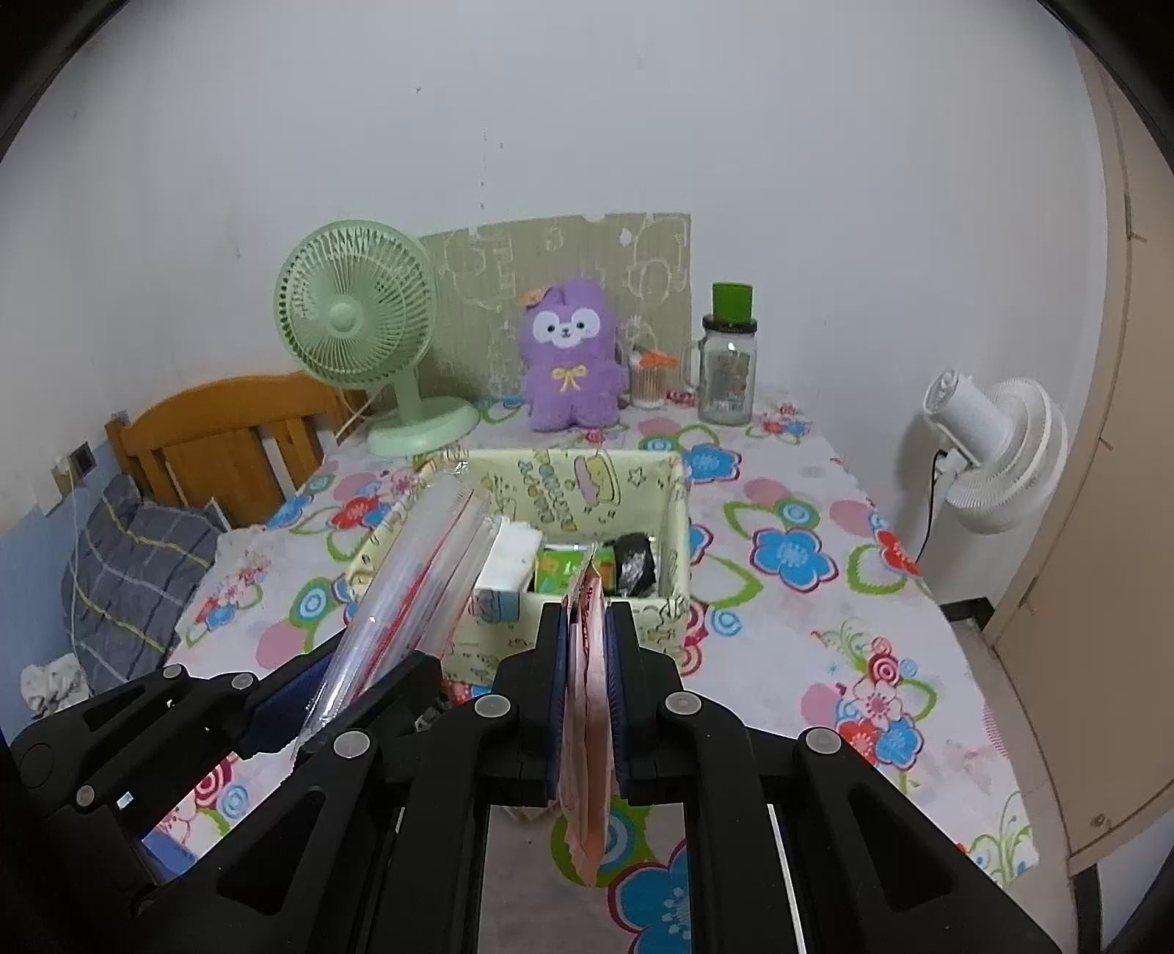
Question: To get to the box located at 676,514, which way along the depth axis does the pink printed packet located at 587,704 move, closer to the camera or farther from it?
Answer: farther

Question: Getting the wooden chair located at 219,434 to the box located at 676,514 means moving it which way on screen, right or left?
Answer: right

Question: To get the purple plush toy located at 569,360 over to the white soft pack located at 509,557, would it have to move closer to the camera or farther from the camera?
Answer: closer

